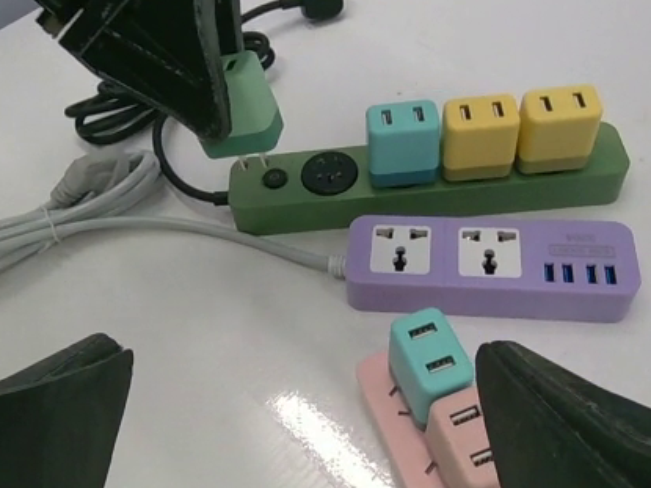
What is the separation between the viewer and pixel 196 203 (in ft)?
1.418

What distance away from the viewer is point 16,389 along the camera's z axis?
0.102m

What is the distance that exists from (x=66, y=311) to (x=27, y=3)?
0.431 m

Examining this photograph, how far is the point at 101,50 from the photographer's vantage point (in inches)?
10.46

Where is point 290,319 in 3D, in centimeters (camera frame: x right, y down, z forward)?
(-2.1, 4.5, 36.7)

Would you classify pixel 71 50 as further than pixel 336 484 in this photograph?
No

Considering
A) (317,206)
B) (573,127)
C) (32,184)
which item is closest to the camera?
(573,127)

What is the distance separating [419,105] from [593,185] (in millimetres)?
119

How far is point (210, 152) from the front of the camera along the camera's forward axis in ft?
1.063

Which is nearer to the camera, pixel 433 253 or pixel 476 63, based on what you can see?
pixel 433 253

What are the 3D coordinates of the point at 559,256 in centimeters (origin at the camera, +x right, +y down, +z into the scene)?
(12.7, 0.7, 33.7)

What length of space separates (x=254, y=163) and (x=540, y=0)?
297 mm

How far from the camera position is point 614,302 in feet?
1.071

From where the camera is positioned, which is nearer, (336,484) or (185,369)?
(336,484)

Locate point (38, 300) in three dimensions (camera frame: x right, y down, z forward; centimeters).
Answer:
(-18.9, 3.7, 39.9)

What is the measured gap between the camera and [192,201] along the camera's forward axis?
1.424 feet

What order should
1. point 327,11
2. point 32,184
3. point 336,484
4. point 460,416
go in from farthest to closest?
point 327,11
point 32,184
point 336,484
point 460,416

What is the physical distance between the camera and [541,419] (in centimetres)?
10.8

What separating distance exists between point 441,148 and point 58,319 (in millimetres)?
261

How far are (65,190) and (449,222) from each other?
0.830ft

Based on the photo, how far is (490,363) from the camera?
0.456 feet

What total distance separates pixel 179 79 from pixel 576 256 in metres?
0.225

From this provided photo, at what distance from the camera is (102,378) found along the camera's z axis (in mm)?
131
